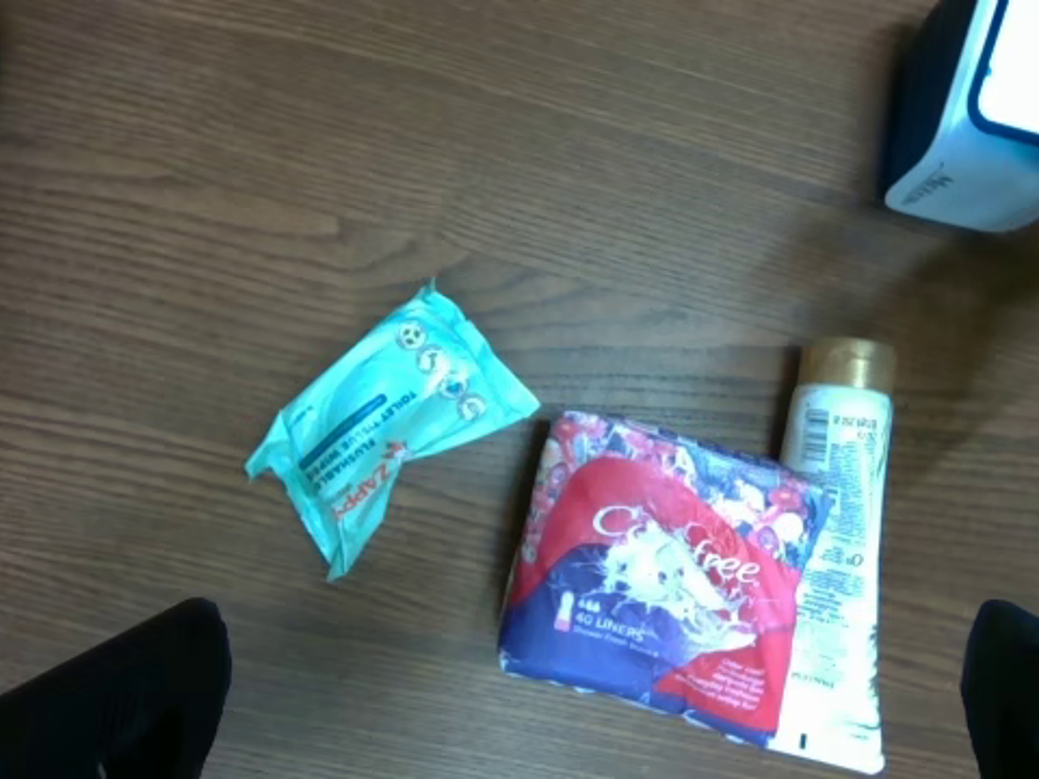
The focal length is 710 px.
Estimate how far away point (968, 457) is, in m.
0.403
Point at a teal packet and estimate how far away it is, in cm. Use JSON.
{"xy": [418, 390], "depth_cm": 33.0}
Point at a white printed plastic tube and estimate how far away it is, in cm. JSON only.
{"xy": [843, 401], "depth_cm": 34.0}
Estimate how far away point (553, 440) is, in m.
0.315
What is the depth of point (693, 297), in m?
0.385
